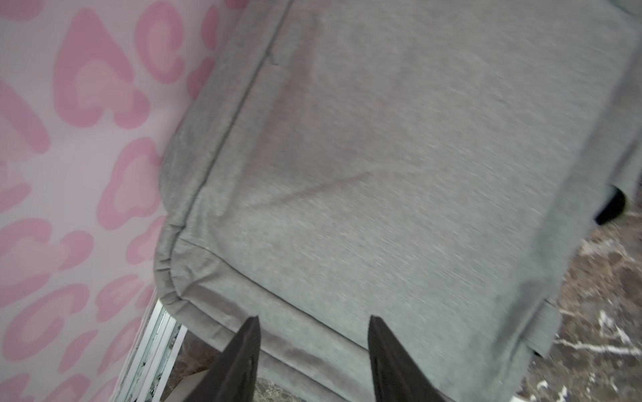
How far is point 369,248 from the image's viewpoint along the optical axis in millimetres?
172

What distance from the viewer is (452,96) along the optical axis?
0.17 m

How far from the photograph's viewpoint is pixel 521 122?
16.2 centimetres

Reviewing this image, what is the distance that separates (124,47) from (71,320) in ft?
0.78

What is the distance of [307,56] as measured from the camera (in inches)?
6.81

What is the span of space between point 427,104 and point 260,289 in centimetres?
18.6

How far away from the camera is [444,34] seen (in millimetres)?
166

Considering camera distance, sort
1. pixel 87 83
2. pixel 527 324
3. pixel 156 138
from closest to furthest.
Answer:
pixel 87 83, pixel 527 324, pixel 156 138

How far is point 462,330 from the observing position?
0.582 feet

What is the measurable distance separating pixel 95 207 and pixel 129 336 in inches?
8.21

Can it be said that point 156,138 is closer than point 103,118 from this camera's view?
No

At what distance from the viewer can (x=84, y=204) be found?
187 millimetres

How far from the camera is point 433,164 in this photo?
16.7 centimetres

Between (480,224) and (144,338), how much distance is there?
0.43 m

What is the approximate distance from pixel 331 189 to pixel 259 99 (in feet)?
0.29

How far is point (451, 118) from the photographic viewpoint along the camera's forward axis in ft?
0.54

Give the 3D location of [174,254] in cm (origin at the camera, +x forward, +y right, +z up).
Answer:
(18.1, -11.2, -4.1)

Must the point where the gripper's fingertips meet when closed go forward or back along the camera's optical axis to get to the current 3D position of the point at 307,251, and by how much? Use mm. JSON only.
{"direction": "forward", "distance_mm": 81}

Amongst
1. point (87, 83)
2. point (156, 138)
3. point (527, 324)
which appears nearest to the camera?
point (87, 83)

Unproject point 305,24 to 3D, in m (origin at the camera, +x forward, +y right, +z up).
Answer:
(0.172, -0.006, 0.126)

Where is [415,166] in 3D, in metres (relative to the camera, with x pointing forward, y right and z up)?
(0.168, 0.076, 0.024)

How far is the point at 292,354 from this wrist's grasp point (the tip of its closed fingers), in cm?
11.2

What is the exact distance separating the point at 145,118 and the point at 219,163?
0.10 m

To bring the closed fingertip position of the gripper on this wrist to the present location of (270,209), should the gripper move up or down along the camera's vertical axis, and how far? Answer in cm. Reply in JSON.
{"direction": "up", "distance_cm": 4.3}

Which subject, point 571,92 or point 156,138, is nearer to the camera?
point 571,92

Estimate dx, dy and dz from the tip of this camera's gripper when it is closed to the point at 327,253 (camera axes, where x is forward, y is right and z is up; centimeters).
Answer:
(8.0, 1.0, 1.2)

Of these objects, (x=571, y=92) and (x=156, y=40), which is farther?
(x=156, y=40)
